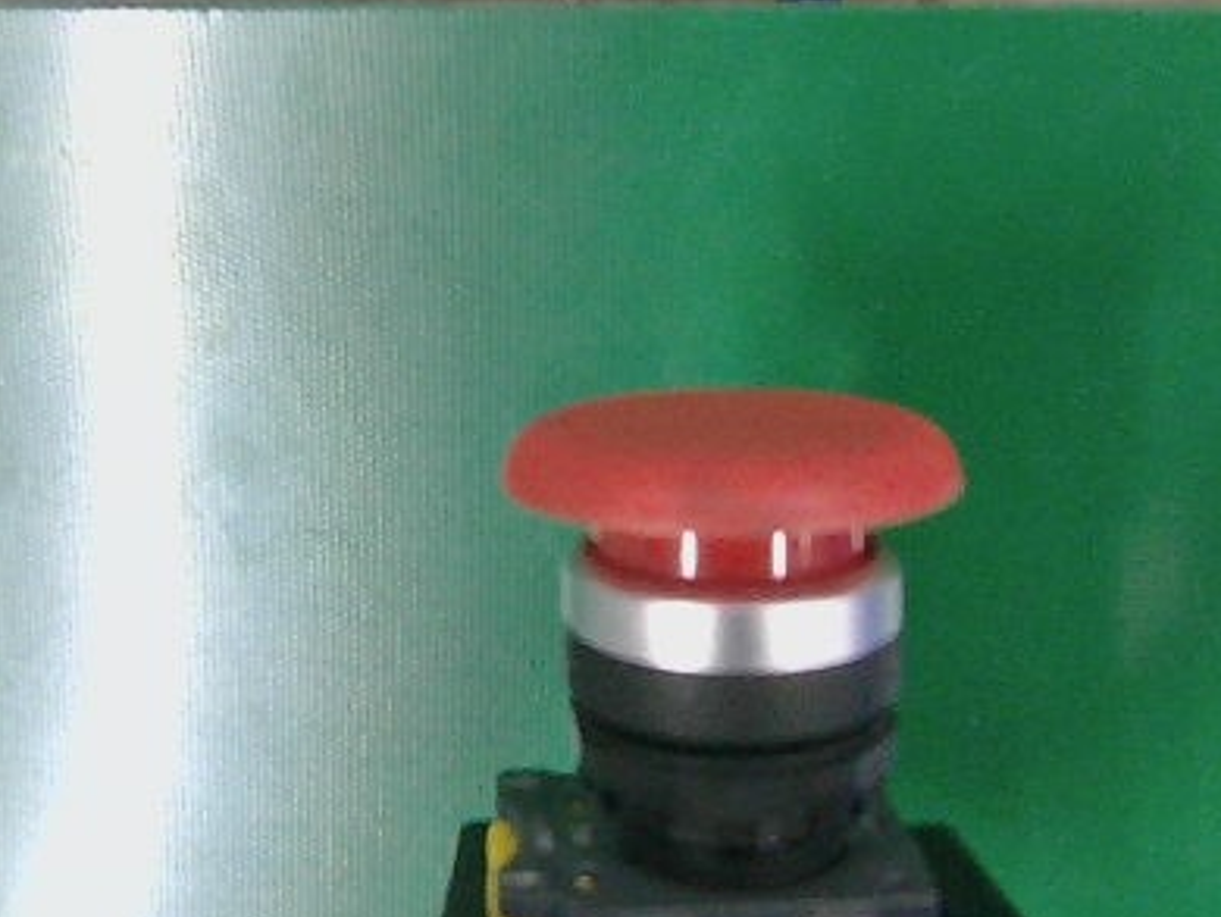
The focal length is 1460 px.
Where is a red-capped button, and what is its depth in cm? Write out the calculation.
Pixel: (699, 486)
Edge pixels: (508, 486), (962, 486)
Span in pixels = 962 - 508 = 454 px
Actual span ~ 4.4 cm
Distance = focal length * actual span / span in pixels = 1460 * 4.4 / 454 = 14.1 cm
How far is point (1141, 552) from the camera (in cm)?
18.7
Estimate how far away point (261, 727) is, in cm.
20.3
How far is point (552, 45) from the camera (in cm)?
18.4
